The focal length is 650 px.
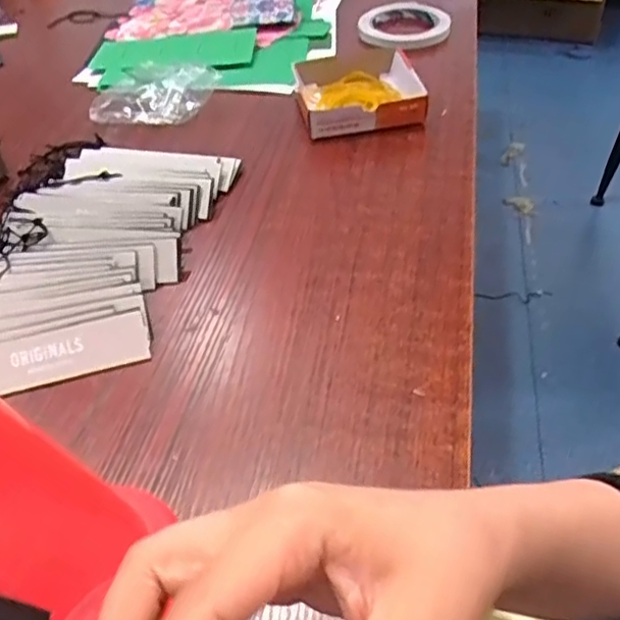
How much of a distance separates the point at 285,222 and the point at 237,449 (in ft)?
0.69

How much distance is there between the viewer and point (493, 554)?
0.630ft

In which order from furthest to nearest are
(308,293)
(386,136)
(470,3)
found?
1. (470,3)
2. (386,136)
3. (308,293)

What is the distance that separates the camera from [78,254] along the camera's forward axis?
0.46 meters

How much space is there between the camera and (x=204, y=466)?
0.36 metres

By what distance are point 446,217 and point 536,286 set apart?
3.900 ft

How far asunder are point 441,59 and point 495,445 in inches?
29.62

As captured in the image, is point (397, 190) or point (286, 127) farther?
point (286, 127)

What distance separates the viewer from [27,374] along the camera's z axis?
0.40 metres

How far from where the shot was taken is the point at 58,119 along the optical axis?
0.65m

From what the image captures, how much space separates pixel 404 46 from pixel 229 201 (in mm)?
329

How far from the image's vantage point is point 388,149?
0.58 m

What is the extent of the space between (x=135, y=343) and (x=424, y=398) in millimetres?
183

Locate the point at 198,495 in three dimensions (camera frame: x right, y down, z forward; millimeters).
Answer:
(-59, 97, 343)

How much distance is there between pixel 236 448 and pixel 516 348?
1.12 m

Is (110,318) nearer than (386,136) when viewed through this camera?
Yes

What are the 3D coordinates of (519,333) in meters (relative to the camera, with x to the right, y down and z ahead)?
(0.459, 0.052, 1.430)

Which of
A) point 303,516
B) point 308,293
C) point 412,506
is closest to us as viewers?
point 303,516

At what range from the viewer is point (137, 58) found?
71.3cm

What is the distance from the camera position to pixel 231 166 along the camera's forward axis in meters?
0.54

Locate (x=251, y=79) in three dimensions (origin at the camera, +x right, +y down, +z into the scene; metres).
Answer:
(-0.061, -0.242, 0.685)

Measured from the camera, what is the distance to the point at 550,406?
1.27 metres

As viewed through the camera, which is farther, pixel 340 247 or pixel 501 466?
pixel 501 466
